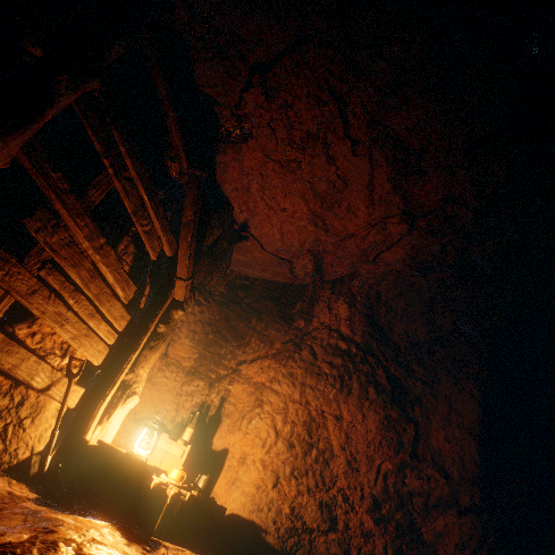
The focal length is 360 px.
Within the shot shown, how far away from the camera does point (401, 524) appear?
209 inches

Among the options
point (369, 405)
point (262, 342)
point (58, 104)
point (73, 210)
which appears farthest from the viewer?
point (262, 342)

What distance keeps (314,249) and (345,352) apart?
1824 millimetres

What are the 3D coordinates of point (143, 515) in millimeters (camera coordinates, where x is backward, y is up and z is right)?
(-3804, -2598, -1461)

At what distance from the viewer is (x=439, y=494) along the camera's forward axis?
213 inches

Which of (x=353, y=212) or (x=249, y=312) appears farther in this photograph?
(x=249, y=312)

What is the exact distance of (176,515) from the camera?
149 inches

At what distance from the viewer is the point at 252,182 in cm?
548

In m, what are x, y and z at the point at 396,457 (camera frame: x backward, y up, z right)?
(-5.64, -2.73, 1.78)

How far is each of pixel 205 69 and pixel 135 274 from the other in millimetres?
2729

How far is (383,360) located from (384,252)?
1.89 metres

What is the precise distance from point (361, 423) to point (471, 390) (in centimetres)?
170

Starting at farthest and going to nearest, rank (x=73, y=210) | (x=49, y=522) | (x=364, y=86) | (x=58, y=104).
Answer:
(x=364, y=86) > (x=73, y=210) > (x=58, y=104) > (x=49, y=522)

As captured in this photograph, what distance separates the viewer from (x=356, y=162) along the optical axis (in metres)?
4.51

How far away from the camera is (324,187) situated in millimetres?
5067

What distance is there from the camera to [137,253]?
494cm

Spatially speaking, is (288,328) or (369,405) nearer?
(369,405)

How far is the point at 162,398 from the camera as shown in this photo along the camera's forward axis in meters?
6.20

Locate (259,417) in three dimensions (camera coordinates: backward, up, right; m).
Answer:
(-5.83, -2.25, -0.30)

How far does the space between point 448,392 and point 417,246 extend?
2436 mm

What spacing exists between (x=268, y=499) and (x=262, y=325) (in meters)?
2.98

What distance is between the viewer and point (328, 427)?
19.0ft

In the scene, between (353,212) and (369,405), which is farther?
(369,405)
